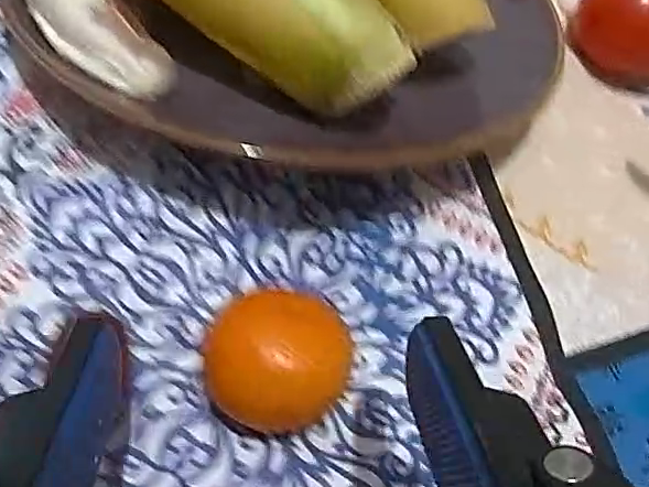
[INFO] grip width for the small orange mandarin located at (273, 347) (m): 0.032
